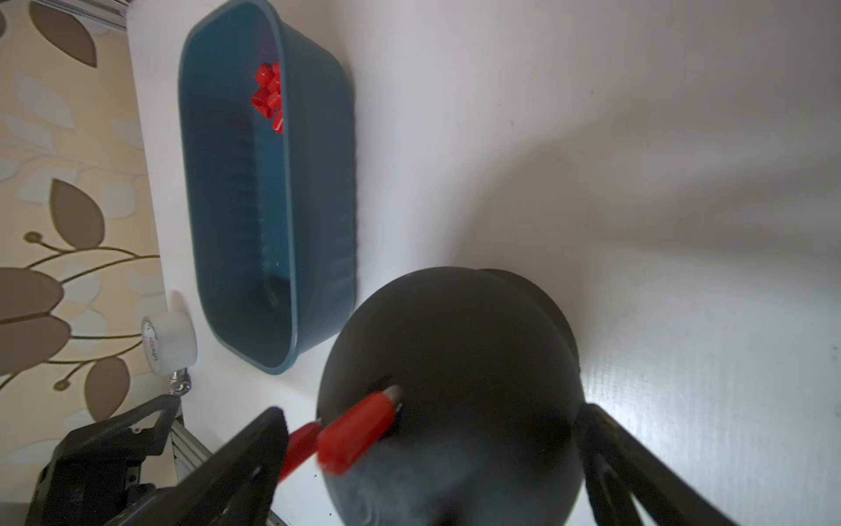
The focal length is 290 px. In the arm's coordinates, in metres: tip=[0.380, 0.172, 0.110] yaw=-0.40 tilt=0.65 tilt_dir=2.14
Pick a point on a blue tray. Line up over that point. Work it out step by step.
Blue tray: pixel (270, 185)
Going straight down, the gripper lands at: (429, 425)
Offset right in the image ≈ -0.265 m
Offset up in the image ≈ 0.096 m
Image right, in the arm's axes = (cos(yaw), sin(yaw)) = (cos(-0.40), sin(-0.40)) = (0.921, -0.389)
Image up, in the arm's axes = (-sin(yaw), cos(yaw)) = (0.389, 0.921)
Move = offset right * image right + offset up * image up = -0.265 * (0.921, -0.389) + 0.096 * (0.389, 0.921) = (-0.207, 0.192) m
Goal = tip + move = (0.380, 0.172) + (-0.207, 0.192) = (0.173, 0.364) m
Distance to move = sqrt((-0.207)^2 + 0.192^2) = 0.282 m
Already lined up (within 0.02 m)? 0.282 >= 0.02, so no
